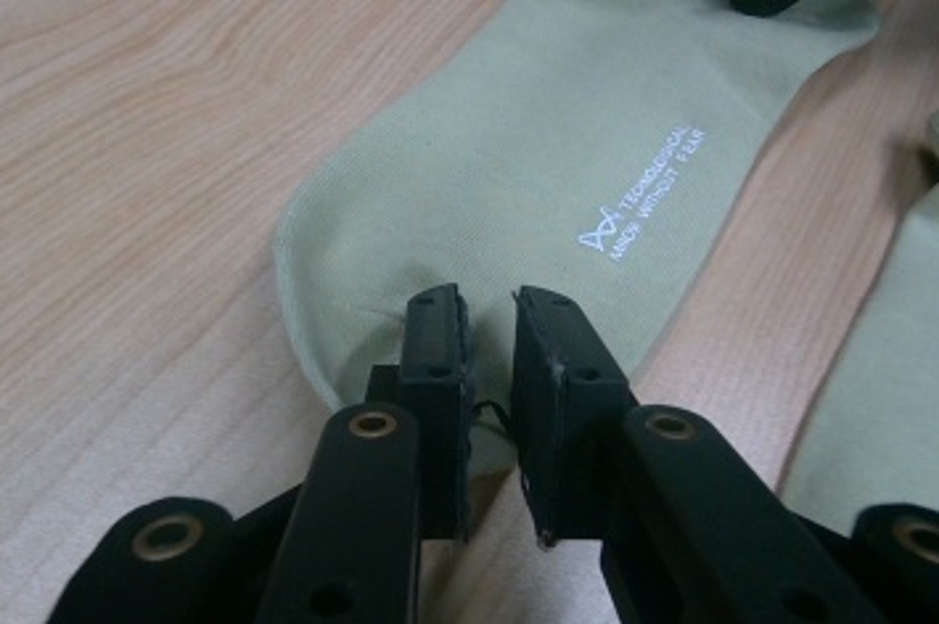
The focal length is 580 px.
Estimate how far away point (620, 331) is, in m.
0.114
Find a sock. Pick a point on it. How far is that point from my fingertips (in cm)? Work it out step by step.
Where the fingertips would meet: at (482, 355), depth ≈ 11.4 cm
Sock: at (548, 173), depth ≈ 12.1 cm
Ahead = object depth − fingertip depth = 12.1 − 11.4 = 0.7 cm
Right of the fingertips ≈ 1.5 cm
Down from the fingertips ≈ -3.8 cm
Total distance = √(ahead² + right² + down²) = √(0.7² + 1.5² + (-3.8)²) = 4.1 cm
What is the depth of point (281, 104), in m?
0.139
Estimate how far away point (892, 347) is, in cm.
12.1
